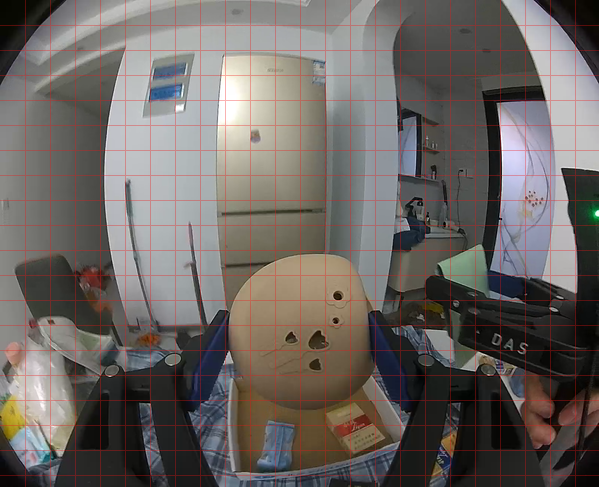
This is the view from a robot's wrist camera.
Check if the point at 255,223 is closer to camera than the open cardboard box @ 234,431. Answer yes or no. no
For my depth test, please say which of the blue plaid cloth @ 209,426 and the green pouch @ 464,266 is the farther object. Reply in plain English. Between the blue plaid cloth @ 209,426 and the green pouch @ 464,266, the greater distance from the camera belongs to the blue plaid cloth.
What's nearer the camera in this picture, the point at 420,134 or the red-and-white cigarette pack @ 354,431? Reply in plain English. Of the point at 420,134 and the red-and-white cigarette pack @ 354,431, nearest the camera position is the red-and-white cigarette pack @ 354,431.
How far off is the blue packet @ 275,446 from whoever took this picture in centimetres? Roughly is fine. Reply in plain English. Measured from the camera, the blue packet @ 275,446 is 22 centimetres away.
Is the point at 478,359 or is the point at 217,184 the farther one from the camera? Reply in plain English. Given the point at 478,359 and the point at 217,184, the farther one from the lens is the point at 217,184.
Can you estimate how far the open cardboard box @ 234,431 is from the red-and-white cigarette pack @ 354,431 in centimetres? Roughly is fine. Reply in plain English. As the crow flies, the red-and-white cigarette pack @ 354,431 to the open cardboard box @ 234,431 is 17 centimetres.
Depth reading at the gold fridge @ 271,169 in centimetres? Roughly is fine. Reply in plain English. The gold fridge @ 271,169 is at a depth of 99 centimetres.
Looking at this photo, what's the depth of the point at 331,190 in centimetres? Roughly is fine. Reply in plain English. From where the picture was taken, the point at 331,190 is about 163 centimetres away.
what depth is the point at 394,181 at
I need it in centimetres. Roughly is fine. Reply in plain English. From where the picture was taken, the point at 394,181 is about 124 centimetres away.
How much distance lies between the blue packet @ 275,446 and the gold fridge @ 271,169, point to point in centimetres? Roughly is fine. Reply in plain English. The blue packet @ 275,446 and the gold fridge @ 271,169 sit about 100 centimetres from each other.
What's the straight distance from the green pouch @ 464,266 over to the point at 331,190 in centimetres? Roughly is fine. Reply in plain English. The 3D distance between the green pouch @ 464,266 and the point at 331,190 comes to 155 centimetres.
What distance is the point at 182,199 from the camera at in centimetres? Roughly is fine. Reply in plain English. The point at 182,199 appears at a camera distance of 136 centimetres.
